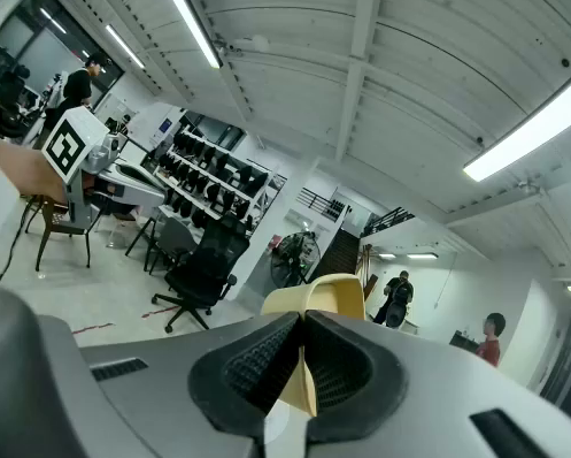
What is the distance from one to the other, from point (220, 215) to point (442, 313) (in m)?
4.55

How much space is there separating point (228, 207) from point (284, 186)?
973 millimetres

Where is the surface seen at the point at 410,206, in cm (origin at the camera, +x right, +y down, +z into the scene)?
(202.0, -36.8, 239.2)

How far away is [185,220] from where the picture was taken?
93.80 inches

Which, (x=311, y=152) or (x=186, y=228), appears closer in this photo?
(x=186, y=228)

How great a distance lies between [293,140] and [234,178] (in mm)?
1250

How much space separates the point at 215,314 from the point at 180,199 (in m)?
1.78

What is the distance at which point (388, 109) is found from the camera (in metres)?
1.46

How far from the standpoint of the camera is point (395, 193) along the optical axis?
8.110ft

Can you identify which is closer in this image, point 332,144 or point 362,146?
point 362,146

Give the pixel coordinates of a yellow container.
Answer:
(323,296)

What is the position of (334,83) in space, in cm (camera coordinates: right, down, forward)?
(52.0, -164.0, 156.4)

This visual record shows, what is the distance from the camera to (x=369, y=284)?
4140mm

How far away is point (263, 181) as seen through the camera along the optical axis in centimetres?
230.8

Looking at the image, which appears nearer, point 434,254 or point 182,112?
point 434,254

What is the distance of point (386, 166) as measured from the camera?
2.34 metres

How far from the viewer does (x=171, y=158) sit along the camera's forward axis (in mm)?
2718

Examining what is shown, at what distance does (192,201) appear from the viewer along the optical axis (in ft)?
8.17
